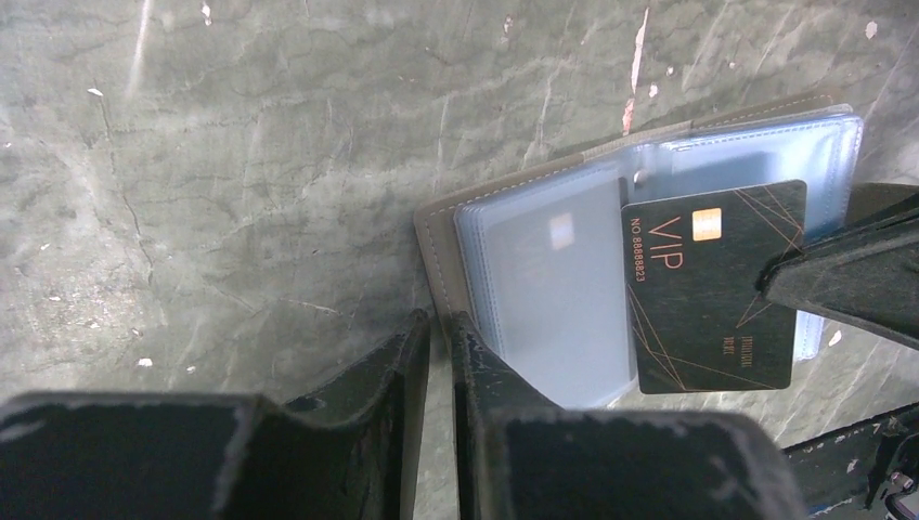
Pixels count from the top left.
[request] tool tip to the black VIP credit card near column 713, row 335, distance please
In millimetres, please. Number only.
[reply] 101
